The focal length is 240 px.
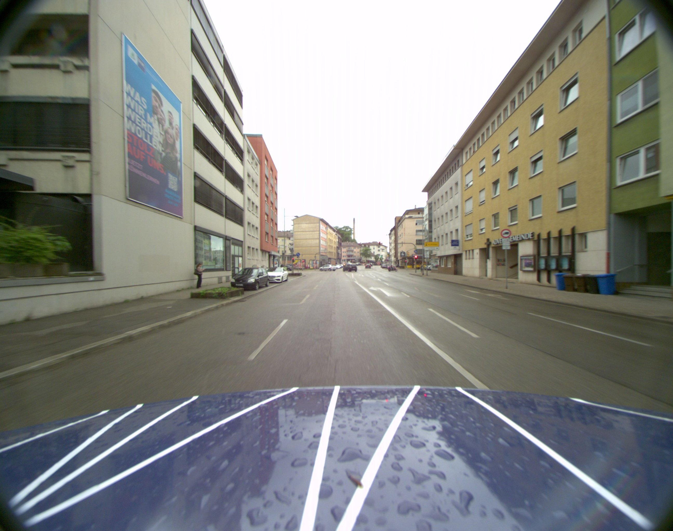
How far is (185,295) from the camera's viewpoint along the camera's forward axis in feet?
41.6

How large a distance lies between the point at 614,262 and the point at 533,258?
4.97m

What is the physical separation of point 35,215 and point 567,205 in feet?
81.7

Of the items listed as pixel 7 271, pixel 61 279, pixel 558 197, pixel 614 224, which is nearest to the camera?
pixel 7 271

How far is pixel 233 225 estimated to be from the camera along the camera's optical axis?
72.2ft

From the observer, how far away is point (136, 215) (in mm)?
10404

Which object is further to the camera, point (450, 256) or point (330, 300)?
point (450, 256)

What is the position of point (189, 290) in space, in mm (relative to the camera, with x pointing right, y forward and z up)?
(-9060, 14443, -1359)

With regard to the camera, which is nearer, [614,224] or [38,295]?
[38,295]

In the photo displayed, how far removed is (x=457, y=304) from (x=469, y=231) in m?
20.6

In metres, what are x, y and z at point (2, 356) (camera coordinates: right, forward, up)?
(-6.23, 4.39, -1.64)

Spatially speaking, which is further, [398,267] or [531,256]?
[398,267]

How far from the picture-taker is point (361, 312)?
8.25 meters

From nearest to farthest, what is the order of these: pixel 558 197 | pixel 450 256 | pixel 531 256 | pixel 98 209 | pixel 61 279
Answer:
1. pixel 61 279
2. pixel 98 209
3. pixel 558 197
4. pixel 531 256
5. pixel 450 256

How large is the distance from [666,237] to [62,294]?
2372 centimetres

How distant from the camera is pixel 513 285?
17.5 m

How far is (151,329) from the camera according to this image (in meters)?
6.33

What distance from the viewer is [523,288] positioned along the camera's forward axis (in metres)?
15.3

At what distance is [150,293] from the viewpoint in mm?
11184

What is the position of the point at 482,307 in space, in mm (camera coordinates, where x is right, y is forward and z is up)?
(5554, 9096, -1510)

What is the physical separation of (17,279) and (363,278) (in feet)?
75.4

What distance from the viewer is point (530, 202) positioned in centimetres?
1648

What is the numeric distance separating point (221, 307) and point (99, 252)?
463 centimetres
